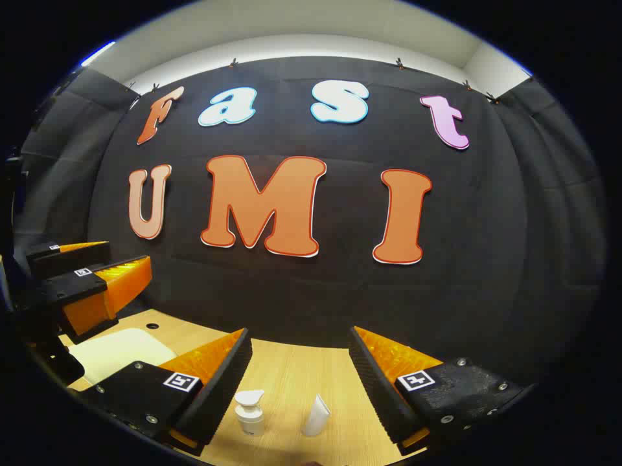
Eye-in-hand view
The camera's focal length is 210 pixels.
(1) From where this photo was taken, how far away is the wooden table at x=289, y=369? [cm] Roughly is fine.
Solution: 50
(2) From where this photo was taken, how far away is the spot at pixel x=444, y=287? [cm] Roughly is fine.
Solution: 58
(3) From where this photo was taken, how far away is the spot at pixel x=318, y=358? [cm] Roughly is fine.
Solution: 57
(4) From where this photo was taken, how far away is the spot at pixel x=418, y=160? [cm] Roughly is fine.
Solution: 57
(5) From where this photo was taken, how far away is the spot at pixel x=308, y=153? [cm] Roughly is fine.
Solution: 58
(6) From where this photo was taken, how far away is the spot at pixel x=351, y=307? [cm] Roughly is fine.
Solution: 60
